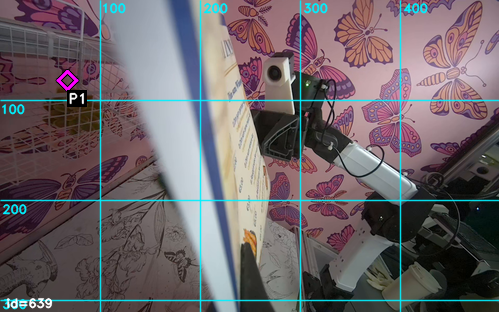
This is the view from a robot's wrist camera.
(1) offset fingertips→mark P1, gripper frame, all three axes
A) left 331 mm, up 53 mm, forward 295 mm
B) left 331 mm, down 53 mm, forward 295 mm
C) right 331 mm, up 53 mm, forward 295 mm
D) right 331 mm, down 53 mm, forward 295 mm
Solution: A
